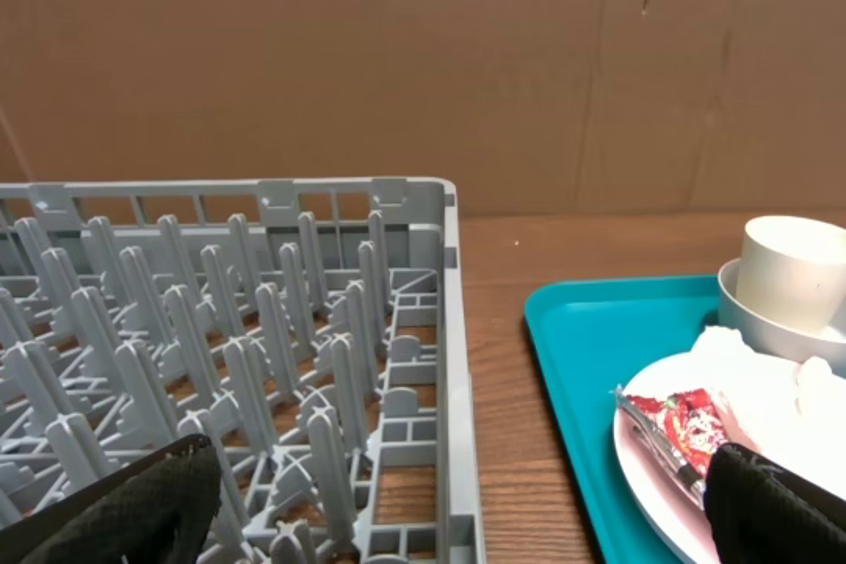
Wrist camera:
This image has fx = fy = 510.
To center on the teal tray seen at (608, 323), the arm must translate right.
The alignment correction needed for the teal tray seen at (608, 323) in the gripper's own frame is 12 cm right and 14 cm down.
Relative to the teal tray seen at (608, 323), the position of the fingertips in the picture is lower.
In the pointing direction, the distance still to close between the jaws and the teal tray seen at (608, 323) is 30 cm.
